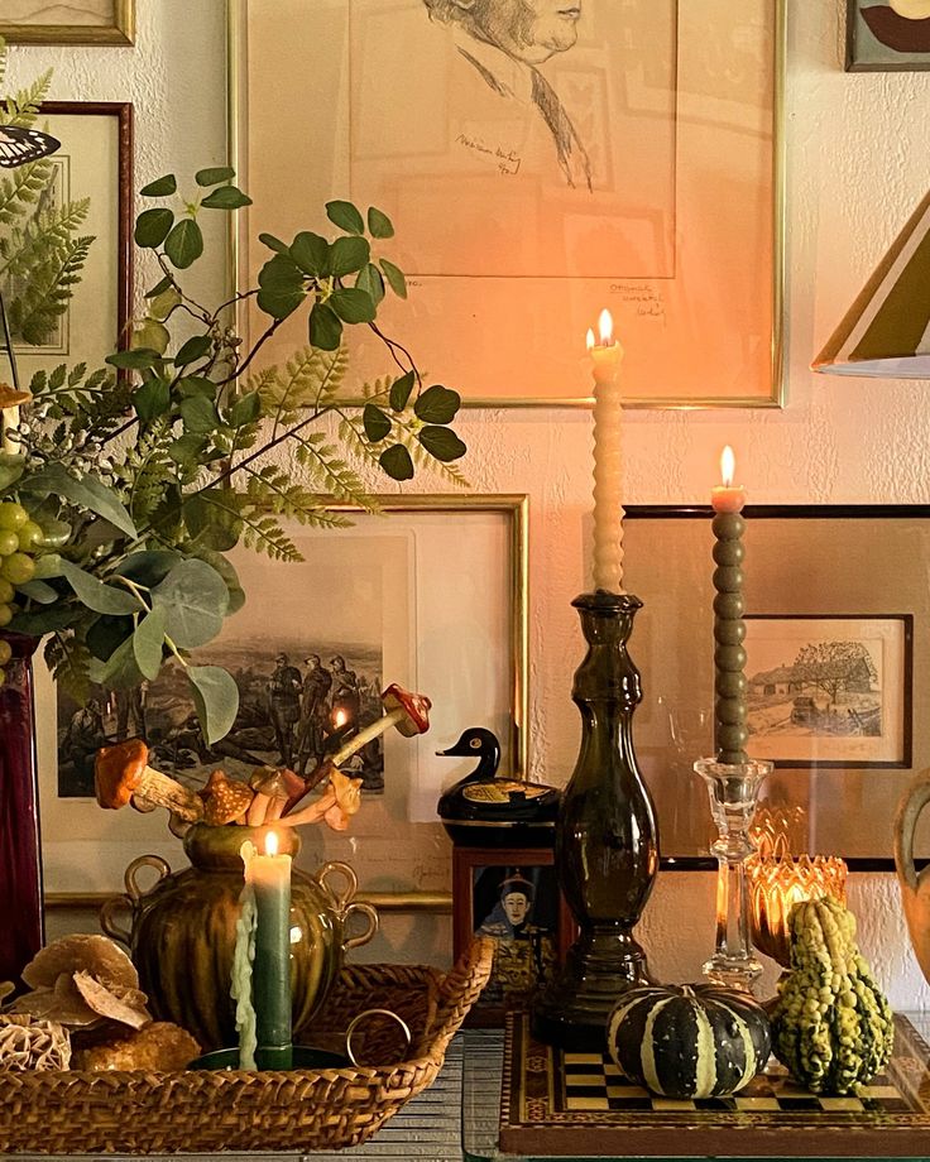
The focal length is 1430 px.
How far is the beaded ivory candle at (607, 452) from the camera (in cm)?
103.8
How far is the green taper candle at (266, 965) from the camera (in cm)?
88.4
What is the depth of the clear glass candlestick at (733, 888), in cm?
104.1
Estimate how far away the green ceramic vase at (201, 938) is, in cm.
95.8
